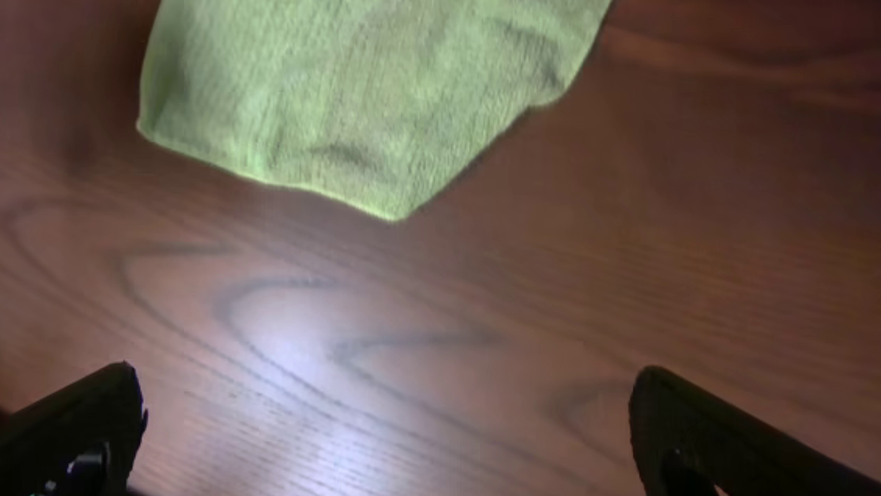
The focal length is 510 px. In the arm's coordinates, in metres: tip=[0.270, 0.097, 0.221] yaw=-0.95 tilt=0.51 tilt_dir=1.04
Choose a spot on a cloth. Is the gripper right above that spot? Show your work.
Cloth: at (350, 58)
Where the gripper would land: (462, 288)
Error right in the image ≈ -0.073 m
Error up in the image ≈ 0.151 m
Image right, in the arm's axes = (cos(yaw), sin(yaw)) = (cos(-0.95), sin(-0.95)) = (0.582, -0.813)
Image up, in the arm's axes = (-sin(yaw), cos(yaw)) = (0.813, 0.582)
Move = error right × image right + error up × image up = -0.073 × (0.582, -0.813) + 0.151 × (0.813, 0.582) = (0.080, 0.147) m
Target = tip + move = (0.270, 0.097) + (0.080, 0.147) = (0.350, 0.244) m
Length of the move = √(0.080² + 0.147²) = 0.167 m
Lined up (within 0.02 m)? 0.167 ≥ 0.02, so no
